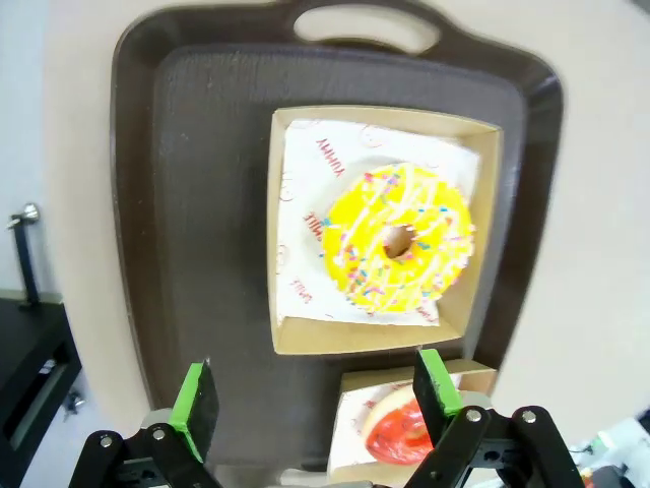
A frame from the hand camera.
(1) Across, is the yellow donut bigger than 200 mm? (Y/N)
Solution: N.
